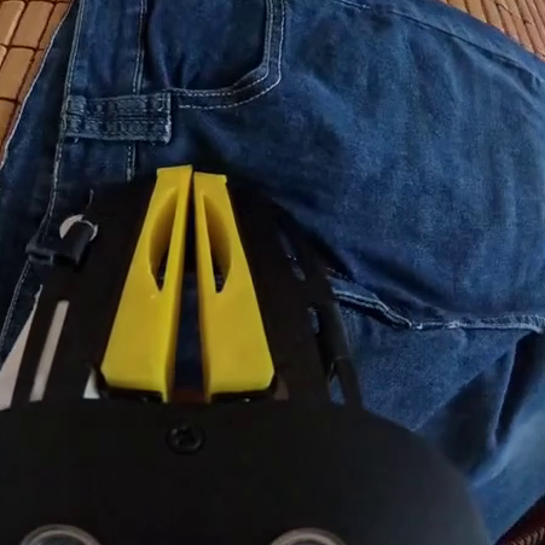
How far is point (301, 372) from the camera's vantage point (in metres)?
0.073

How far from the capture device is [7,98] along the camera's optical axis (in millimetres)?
167

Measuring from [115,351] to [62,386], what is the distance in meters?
0.013

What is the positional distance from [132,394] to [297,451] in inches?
1.33

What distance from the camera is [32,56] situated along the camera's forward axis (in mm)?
168

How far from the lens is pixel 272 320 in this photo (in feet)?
0.263

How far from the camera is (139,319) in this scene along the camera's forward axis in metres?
0.073

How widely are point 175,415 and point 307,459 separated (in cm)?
2.3

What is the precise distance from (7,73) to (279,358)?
0.857 feet

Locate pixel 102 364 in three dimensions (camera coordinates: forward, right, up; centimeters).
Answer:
(6.5, -3.3, -2.1)

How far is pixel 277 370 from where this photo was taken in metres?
0.072

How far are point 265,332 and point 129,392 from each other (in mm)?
31

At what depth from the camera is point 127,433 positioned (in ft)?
0.173

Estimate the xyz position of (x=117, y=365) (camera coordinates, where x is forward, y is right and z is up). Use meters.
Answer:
(0.065, -0.030, -0.021)

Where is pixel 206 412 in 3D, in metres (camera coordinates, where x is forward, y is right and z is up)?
(0.058, -0.011, -0.025)

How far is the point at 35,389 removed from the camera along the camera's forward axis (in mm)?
57

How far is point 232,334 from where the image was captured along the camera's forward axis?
0.250 ft
